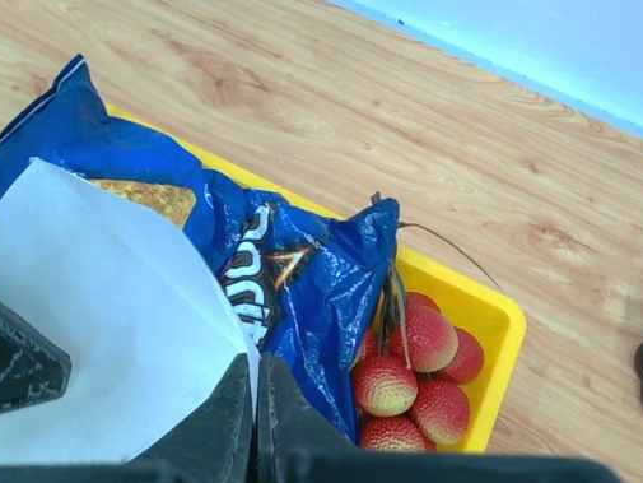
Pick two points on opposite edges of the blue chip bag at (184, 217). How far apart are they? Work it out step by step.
Physical span ≈ 24.6 cm
Opposite edges: (10, 123), (371, 319)
Span in the image = √((371 − 10)² + (319 − 123)²) = 411 px
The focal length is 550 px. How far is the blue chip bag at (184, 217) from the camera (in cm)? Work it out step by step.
Depth = focal length × physical span / span in the image = 550 × 24.6 / 411 = 32.9 cm
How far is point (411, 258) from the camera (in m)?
0.364
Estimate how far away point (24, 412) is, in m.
0.157
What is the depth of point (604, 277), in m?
0.443
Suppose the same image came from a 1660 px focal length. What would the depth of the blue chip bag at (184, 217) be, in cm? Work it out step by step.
Depth = focal length × physical span / span in the image = 1660 × 24.6 / 411 = 99.4 cm
